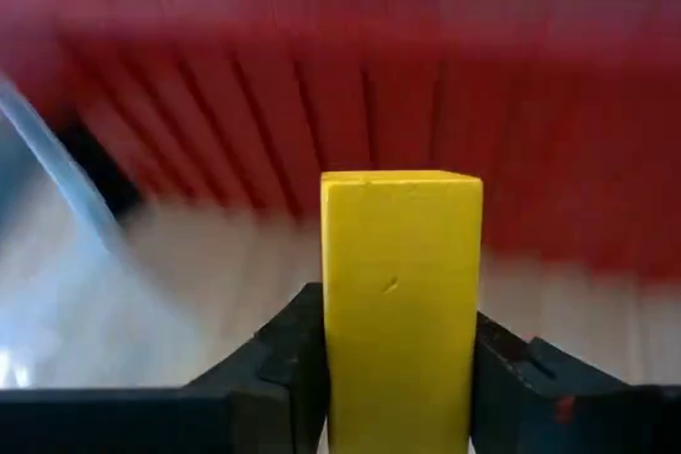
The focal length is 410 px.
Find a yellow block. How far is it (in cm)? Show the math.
Location: (402, 216)
Edge pixels: (325, 312), (476, 312)
Span in the image = 476 - 325 = 151 px
Real span ≈ 2.9 cm
Depth = focal length · real span / span in the image = 410 · 2.9 / 151 = 7.9 cm
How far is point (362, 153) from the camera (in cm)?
22.0
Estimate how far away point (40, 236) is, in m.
0.36
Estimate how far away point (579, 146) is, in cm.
17.5
